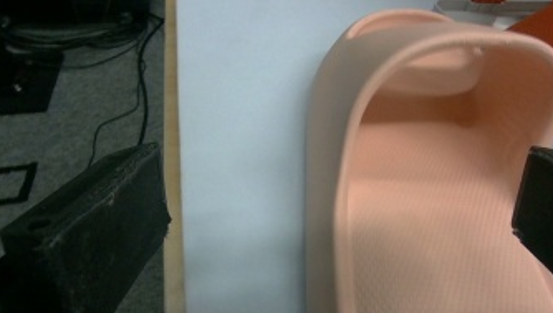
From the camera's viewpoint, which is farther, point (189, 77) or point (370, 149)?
point (189, 77)

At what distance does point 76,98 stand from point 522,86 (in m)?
1.18

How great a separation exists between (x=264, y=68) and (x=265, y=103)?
0.120ft

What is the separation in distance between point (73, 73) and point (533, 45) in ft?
4.23

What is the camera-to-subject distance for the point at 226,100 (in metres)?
0.22

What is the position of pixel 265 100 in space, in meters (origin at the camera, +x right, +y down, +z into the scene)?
(-0.006, -0.035, 0.221)

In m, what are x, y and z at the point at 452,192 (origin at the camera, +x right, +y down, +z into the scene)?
(0.085, 0.018, 0.167)

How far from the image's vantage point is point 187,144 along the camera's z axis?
0.19 m

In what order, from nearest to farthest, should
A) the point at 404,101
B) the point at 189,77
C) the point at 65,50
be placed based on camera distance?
the point at 404,101
the point at 189,77
the point at 65,50

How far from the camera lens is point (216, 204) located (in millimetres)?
168

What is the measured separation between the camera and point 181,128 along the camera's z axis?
0.646 ft

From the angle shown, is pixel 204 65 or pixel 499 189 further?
pixel 204 65

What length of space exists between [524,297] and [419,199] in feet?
0.18

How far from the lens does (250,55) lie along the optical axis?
0.826ft

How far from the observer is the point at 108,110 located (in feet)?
3.52

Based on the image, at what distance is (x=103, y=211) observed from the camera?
6.8 cm

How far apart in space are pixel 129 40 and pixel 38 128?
1.525ft

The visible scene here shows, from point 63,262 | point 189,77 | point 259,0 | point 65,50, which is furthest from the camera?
point 65,50

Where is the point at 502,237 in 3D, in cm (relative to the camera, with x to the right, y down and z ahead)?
(9.9, 3.6, 15.0)

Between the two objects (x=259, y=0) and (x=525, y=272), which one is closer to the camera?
(x=525, y=272)

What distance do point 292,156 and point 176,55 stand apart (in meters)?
0.12

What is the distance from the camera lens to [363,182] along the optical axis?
170 millimetres

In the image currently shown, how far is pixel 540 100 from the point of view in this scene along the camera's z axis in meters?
0.14
